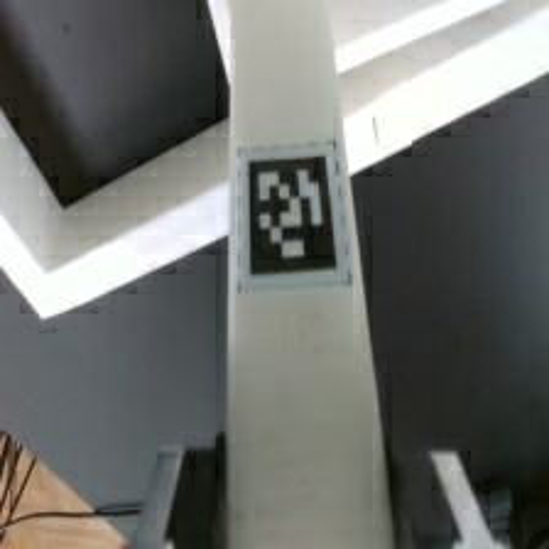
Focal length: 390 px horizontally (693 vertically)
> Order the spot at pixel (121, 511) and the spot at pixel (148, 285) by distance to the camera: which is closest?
the spot at pixel (148, 285)
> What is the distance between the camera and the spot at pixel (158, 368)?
33 cm
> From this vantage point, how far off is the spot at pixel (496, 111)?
22 cm
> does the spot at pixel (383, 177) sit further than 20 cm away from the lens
yep
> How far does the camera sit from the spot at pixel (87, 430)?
37 cm
